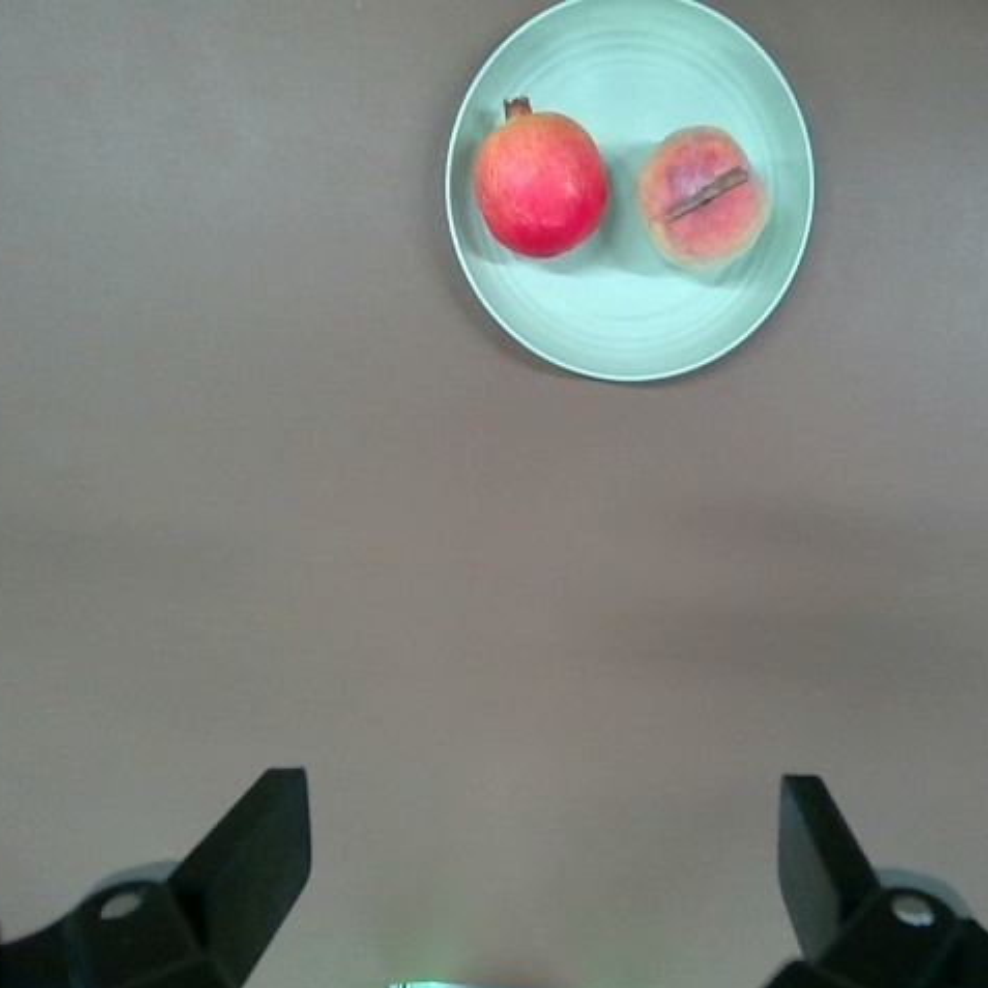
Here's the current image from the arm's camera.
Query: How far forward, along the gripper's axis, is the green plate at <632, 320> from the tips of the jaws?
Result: Projected onto the approach axis, the distance from the fingertips to the green plate at <632, 320> comes to 38.0 cm.
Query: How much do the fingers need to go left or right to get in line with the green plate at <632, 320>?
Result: Seen from the wrist camera, the green plate at <632, 320> is offset from the fingertips by 3.3 cm right.
